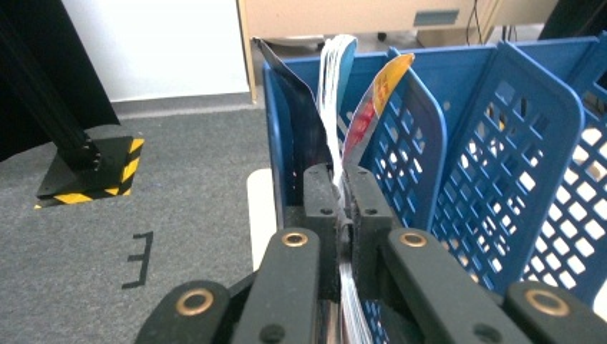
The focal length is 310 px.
Q: How far from the surface at (212,99) is the surface at (402,108)? [metres] Reply in plain English.
A: The surface at (212,99) lies at a distance from the surface at (402,108) of about 1.50 metres.
Q: From this vantage point, how far off is the surface at (70,177)? [metres] Reply in plain English.
A: Seen from the camera, the surface at (70,177) lies at a depth of 1.26 metres.
Q: Is the surface at (321,27) more than 0.6 metres from where the picture was taken? Return a boolean.
A: true
Q: Check if the surface at (334,234) is closer to camera than the surface at (35,278). Return a boolean.
A: true
Q: Tell me if the surface at (212,99) is nearer to the camera than 3 metres. Return a boolean.
A: true
Q: Give me the range from the camera to the surface at (143,118). [metres] Reply in plain English.
A: The depth at the surface at (143,118) is 1.53 metres.
